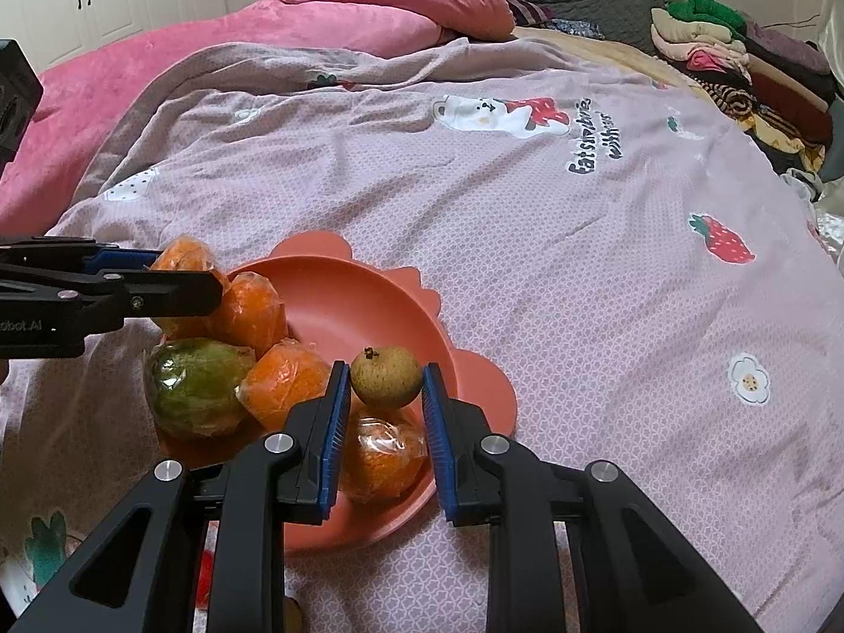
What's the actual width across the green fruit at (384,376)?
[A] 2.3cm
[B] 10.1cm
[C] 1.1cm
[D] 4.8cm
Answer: A
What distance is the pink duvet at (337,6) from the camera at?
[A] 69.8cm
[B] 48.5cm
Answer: B
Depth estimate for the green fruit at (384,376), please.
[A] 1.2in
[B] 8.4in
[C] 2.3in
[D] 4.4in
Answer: D
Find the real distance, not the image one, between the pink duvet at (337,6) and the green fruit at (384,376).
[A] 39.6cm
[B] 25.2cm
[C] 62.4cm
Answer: C
